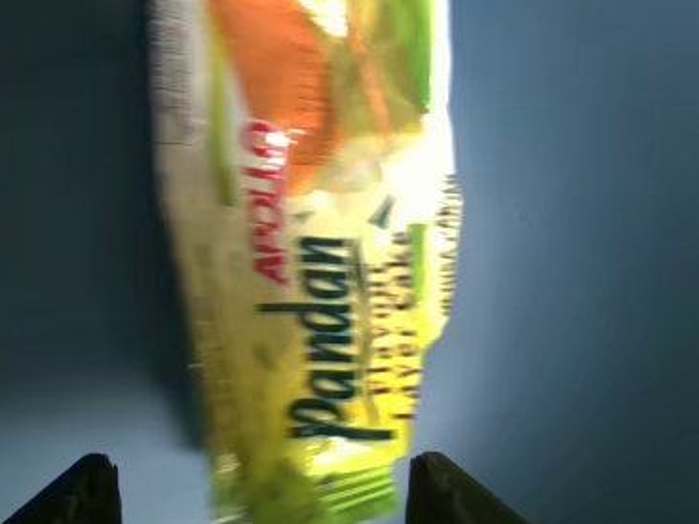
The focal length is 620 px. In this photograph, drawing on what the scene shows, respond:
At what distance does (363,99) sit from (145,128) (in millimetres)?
45

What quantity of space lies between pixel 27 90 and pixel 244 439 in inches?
3.15

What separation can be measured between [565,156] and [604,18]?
25 mm

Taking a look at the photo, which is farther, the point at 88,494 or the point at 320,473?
the point at 320,473

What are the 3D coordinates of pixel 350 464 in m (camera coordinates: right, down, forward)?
(0.000, 0.040, 0.122)

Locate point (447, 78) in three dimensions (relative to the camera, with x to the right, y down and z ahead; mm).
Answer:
(17, -33, 115)

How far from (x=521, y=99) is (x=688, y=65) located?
27 millimetres

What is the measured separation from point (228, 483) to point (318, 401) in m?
0.023

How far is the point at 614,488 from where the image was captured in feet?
0.406

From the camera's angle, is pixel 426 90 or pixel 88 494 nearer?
pixel 88 494

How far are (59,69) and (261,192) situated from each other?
0.157ft

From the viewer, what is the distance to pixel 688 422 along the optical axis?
11.7 cm

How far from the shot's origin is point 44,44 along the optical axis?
0.115m

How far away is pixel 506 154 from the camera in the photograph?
130 mm

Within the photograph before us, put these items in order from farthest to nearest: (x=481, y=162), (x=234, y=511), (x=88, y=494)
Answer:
(x=481, y=162) → (x=234, y=511) → (x=88, y=494)

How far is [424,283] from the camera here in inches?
4.99

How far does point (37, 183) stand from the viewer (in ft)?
0.379

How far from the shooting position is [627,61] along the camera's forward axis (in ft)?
0.357

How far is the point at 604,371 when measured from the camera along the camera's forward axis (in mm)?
127

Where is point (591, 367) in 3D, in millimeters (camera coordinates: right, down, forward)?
(47, 21, 129)

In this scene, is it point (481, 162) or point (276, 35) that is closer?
point (276, 35)

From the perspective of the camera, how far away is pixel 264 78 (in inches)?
4.47

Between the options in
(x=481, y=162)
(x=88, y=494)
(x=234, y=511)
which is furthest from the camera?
(x=481, y=162)
